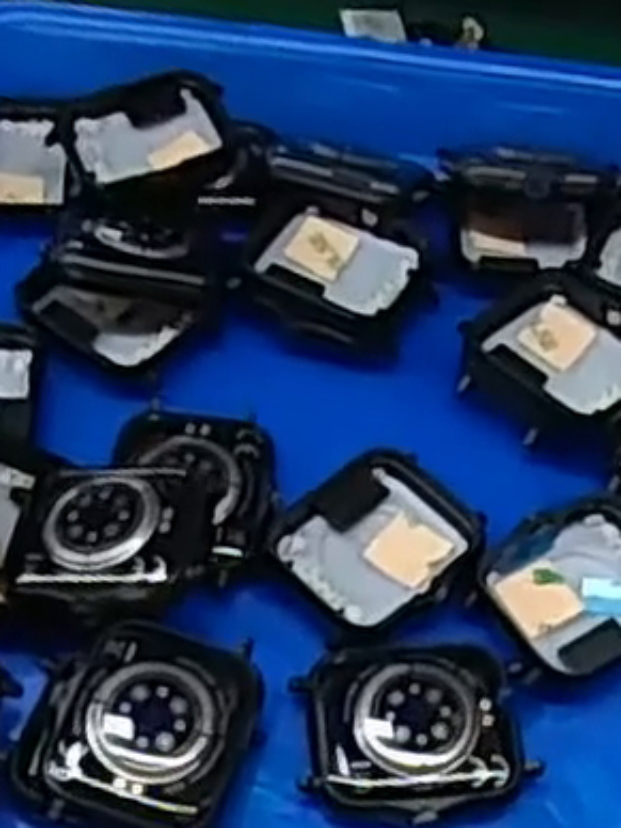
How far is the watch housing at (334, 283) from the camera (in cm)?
36.6
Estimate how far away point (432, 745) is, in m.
0.29
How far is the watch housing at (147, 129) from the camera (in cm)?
38.9
